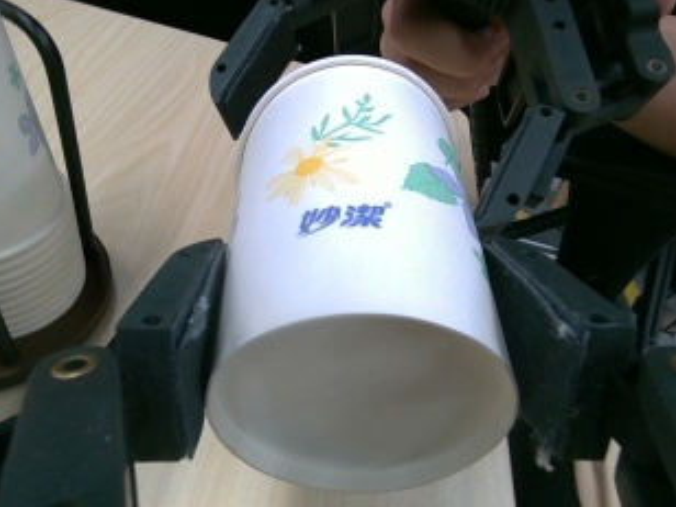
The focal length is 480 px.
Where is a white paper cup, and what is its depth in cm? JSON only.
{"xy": [363, 391], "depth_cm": 7.3}
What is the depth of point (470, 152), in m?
0.43
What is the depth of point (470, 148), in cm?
43.6
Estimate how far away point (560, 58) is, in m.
0.13
